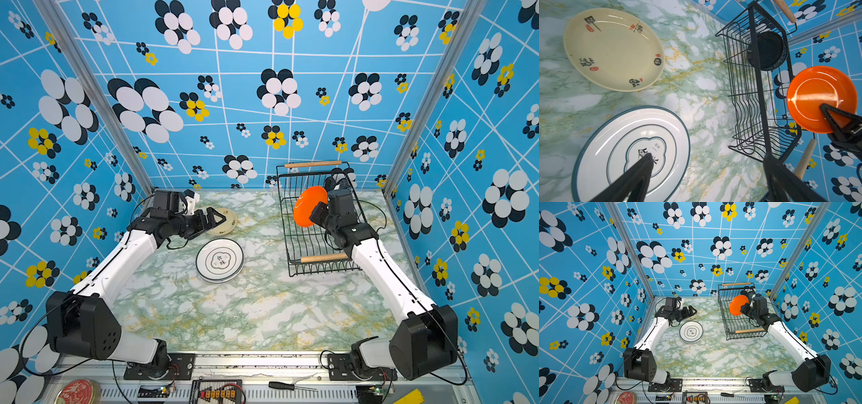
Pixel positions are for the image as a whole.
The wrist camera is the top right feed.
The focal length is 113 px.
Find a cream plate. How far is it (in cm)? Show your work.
Pixel: (612, 49)
Opposite edges: (596, 84), (632, 15)
Size in the image = √((632 − 596)² + (84 − 15)²) = 78 px
Physical size ≈ 15.4 cm
Depth = focal length × physical size ÷ size in the image = 113 × 15.4 ÷ 78 = 22.3 cm
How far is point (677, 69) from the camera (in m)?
0.32
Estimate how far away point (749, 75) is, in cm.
56.2
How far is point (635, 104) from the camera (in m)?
0.24
